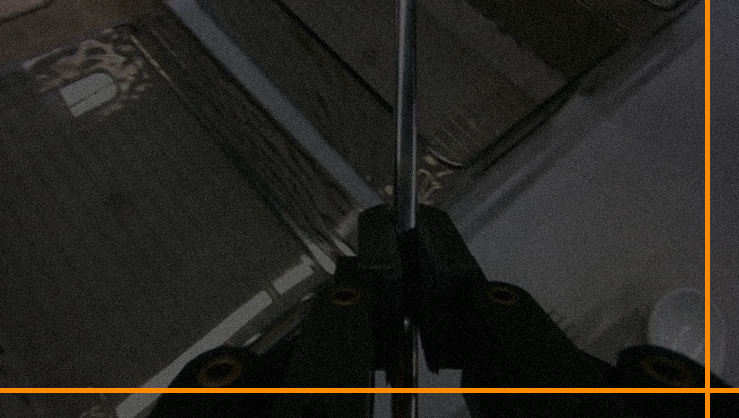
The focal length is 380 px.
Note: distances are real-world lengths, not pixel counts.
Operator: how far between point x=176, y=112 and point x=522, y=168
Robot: Approximately 23.4 cm.
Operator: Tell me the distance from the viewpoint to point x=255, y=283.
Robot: Approximately 20.4 cm.
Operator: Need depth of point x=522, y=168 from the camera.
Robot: Approximately 25.9 cm.
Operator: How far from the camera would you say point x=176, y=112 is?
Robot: Approximately 24.6 cm.
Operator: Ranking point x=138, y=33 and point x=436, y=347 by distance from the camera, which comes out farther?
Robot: Point x=138, y=33.
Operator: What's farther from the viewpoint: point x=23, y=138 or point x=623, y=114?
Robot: Point x=623, y=114.
